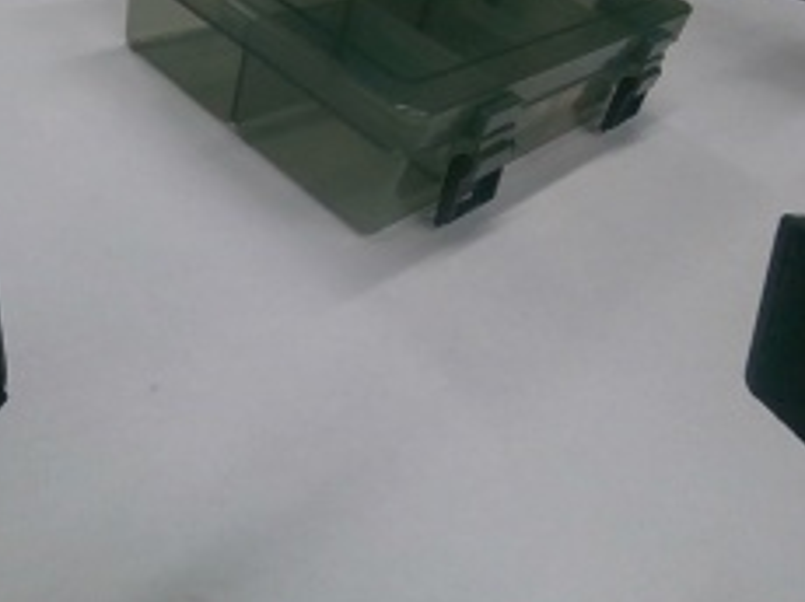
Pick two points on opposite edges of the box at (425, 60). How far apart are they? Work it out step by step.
Real span ~ 19.8 cm
Endpoints: (168, 77), (671, 44)
Span in the image = sqrt((671 - 168)**2 + (77 - 44)**2) = 504 px
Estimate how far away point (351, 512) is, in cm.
15.9
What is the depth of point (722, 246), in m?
0.271
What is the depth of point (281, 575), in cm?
14.6
